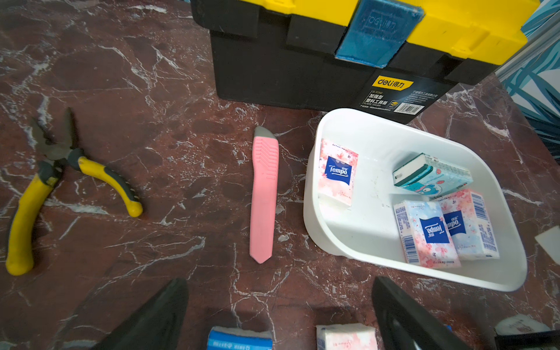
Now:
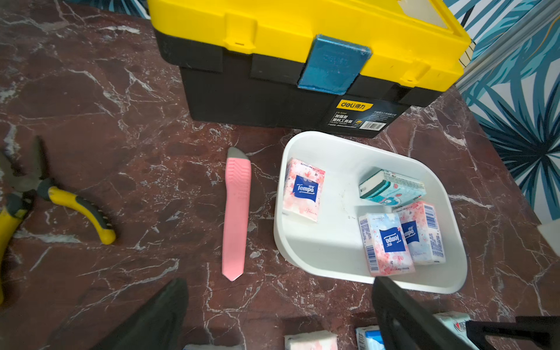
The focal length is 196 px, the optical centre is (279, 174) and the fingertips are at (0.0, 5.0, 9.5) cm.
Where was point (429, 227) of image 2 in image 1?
[478, 217]
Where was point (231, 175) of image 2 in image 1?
[259, 154]
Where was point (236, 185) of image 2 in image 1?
[264, 164]
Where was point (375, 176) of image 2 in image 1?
[414, 161]
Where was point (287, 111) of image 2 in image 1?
[318, 89]
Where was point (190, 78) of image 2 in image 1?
[220, 47]
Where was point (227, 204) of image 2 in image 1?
[255, 184]
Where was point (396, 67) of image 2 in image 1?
[449, 33]
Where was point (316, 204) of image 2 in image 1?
[350, 187]
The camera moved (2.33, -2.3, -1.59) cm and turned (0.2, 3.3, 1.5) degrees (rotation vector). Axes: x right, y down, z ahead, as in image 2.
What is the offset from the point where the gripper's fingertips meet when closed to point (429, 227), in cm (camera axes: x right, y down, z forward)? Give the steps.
Match in image 1: (478, 217)
Lens distortion: small
Corrected for the turn = (478, 217) rotated by (-0.2, -3.3, -1.5) degrees = (457, 211)
Parallax in x = 457 - 429 = 28 px
Pixels from centre = 457 - 279 = 178 px
Depth = (focal length · move right - pixels from centre · move ahead) / parallax = (196 · 2.33 - 178 · (-1.59)) / 28 = (456.68 - (-283.02)) / 28 = 739.7 / 28 = 26.4 cm
Right of the camera ≈ 20.2 cm
Down from the camera ≈ 6.7 cm
From the fingertips = (right, down, depth) - fingertips = (20.2, 6.7, 26.4) - (0.0, 5.0, 9.5) = (20.2, 1.7, 16.9) cm
If I closed now, would that point be between the fingertips? no
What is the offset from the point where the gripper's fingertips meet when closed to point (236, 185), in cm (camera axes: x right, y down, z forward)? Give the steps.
Match in image 1: (264, 164)
Lens distortion: small, but non-square pixels can throw off triangulation
Depth ≈ 25.6 cm
Right of the camera = (x - centre x) · depth / focal length = (236 - 279) · 25.6 / 196 = -5.6 cm
Down from the camera = (y - centre y) · depth / focal length = (185 - 174) · 25.6 / 196 = 1.4 cm
From the fingertips = (right, down, depth) - fingertips = (-5.6, 1.4, 25.6) - (0.0, 5.0, 9.5) = (-5.6, -3.6, 16.1) cm
If I closed now, would that point be between the fingertips? no
